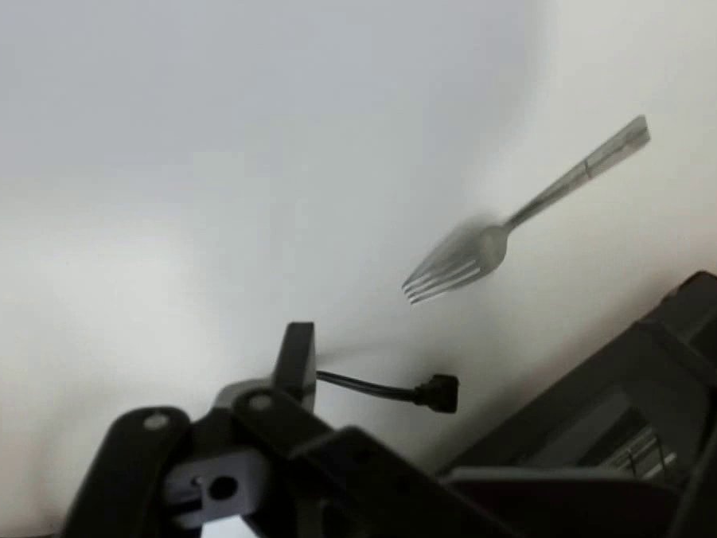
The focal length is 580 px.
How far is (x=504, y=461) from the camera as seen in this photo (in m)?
0.384

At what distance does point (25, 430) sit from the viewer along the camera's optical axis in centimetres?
30.0

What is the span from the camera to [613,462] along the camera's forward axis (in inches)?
15.10

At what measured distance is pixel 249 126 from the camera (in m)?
0.290

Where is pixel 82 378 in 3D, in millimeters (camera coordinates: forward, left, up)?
(302, 143, -57)

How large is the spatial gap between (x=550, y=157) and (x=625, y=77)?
0.232ft

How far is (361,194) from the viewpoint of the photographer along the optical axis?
0.328 metres

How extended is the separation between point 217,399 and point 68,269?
105 mm

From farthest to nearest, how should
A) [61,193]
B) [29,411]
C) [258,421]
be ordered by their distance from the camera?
[29,411], [61,193], [258,421]

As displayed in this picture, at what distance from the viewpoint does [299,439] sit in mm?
101

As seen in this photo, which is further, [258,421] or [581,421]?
[581,421]

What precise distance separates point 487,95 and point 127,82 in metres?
0.194

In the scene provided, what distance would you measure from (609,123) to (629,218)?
0.253 feet

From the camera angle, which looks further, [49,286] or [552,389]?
[552,389]

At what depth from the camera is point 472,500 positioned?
0.285 ft

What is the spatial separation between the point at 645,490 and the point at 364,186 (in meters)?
0.252

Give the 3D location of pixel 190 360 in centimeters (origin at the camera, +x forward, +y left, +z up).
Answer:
(32.4, 9.3, -5.1)

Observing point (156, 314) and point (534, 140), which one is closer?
point (156, 314)

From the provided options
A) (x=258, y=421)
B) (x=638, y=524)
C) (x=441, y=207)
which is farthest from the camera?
(x=441, y=207)

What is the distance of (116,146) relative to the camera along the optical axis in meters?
0.268

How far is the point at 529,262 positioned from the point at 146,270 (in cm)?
24.6

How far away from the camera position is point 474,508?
77mm

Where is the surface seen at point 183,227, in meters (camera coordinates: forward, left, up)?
(0.295, 0.088, 0.021)
